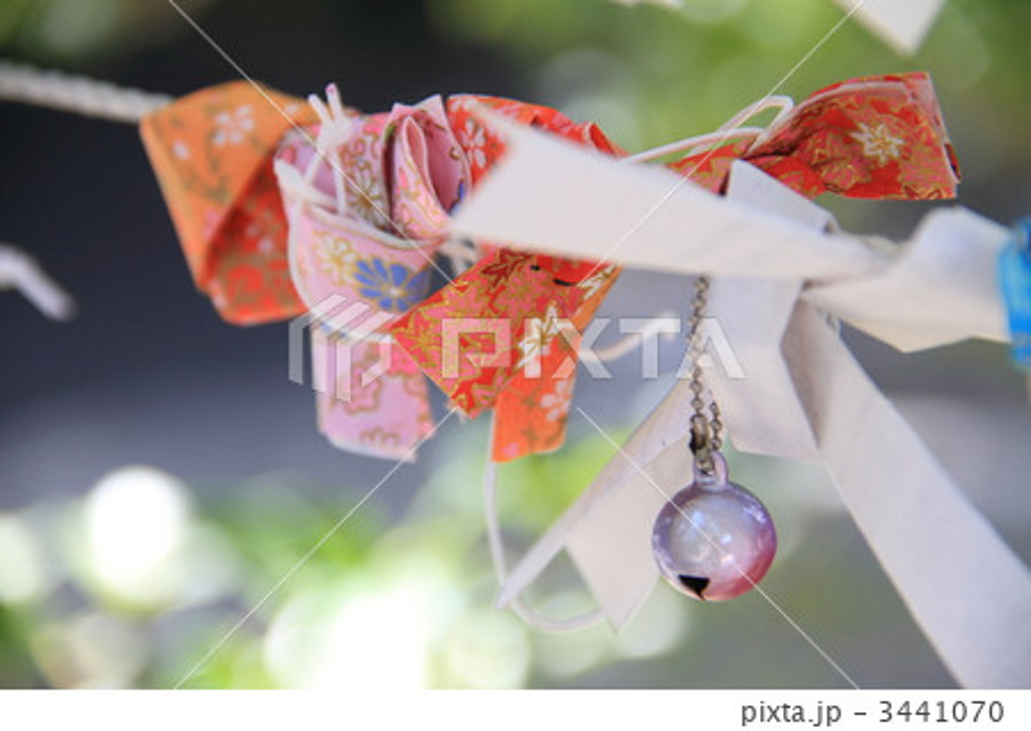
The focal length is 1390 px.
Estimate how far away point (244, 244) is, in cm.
17.7
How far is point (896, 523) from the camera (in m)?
0.130
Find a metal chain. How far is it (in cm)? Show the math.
Location: (699, 418)
Edges: (699, 278), (706, 473)
Size in the image = sqrt((706 - 699)^2 + (473 - 278)^2) = 195 px
Real size: about 2.0 cm
Distance = focal length * real size / size in the image = 1390 * 2.0 / 195 = 14.3 cm
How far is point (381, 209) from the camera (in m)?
0.159
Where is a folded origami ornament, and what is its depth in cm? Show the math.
Location: (367, 257)
Edges: (363, 450), (372, 115)
Size in the image = sqrt((372 - 363)^2 + (450 - 115)^2) = 335 px
Real size: about 3.8 cm
Distance = focal length * real size / size in the image = 1390 * 3.8 / 335 = 15.8 cm
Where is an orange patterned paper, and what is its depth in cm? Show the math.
Location: (227, 195)
Edges: (209, 90), (253, 324)
Size in the image = sqrt((253 - 209)^2 + (324 - 90)^2) = 238 px
Real size: about 2.9 cm
Distance = focal length * real size / size in the image = 1390 * 2.9 / 238 = 16.9 cm
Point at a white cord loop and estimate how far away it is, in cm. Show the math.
Location: (505, 571)
Edges: (484, 468), (562, 631)
Size in the image = sqrt((562 - 484)^2 + (631 - 468)^2) = 181 px
Real size: about 2.1 cm
Distance = focal length * real size / size in the image = 1390 * 2.1 / 181 = 16.1 cm
